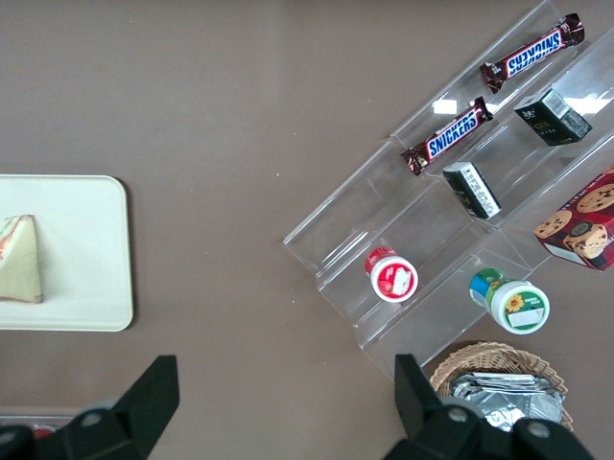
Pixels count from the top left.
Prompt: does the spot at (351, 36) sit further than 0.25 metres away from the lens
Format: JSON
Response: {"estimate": true}

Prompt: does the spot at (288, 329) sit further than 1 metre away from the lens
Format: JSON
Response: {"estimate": false}

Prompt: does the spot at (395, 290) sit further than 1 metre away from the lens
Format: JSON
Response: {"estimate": false}

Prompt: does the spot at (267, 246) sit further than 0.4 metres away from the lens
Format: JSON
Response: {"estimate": true}

